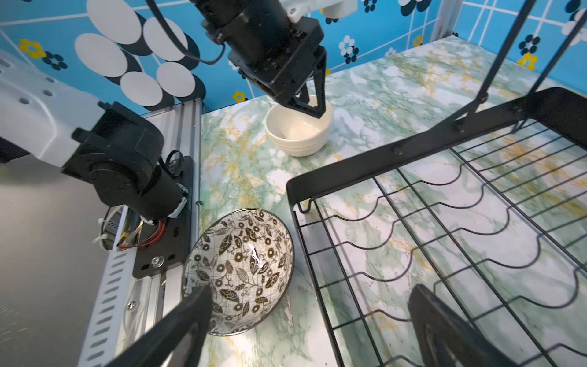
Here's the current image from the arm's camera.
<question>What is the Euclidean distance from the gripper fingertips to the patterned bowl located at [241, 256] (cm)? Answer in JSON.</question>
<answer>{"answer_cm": 19.3}</answer>
